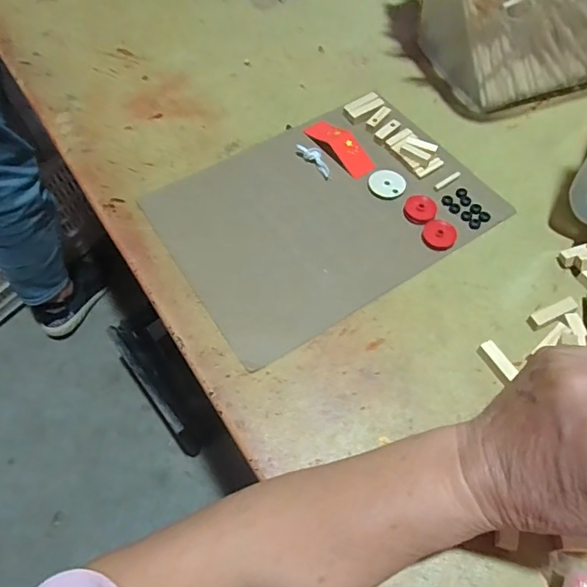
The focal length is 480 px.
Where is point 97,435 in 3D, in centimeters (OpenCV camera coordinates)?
(-46.4, 33.6, 112.8)

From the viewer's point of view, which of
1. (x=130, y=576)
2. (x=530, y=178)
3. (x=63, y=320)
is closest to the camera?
(x=130, y=576)

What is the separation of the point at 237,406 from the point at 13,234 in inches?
32.68

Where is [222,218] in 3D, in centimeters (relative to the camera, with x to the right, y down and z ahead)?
(-6.6, -7.0, 44.5)

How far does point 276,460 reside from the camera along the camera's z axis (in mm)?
328

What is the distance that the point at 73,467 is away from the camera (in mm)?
1085

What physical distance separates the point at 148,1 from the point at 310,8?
0.212 meters

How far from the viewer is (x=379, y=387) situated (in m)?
0.357

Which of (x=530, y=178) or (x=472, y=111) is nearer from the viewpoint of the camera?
(x=530, y=178)

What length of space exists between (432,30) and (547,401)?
0.475 meters

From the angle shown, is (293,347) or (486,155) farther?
(486,155)

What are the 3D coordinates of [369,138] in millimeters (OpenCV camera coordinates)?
(77, -157, 486)

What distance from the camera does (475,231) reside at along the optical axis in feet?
1.409

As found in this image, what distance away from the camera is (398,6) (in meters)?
0.608

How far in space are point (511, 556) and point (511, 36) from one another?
0.450 metres

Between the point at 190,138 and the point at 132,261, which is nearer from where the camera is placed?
the point at 132,261

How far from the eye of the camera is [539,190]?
45.4cm

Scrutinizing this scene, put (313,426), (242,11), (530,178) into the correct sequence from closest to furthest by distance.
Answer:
(313,426), (530,178), (242,11)

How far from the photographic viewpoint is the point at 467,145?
1.591 feet

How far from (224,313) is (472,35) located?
37.1 centimetres

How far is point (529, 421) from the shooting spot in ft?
0.714

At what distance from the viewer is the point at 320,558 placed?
0.829 ft

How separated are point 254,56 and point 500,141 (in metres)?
0.299
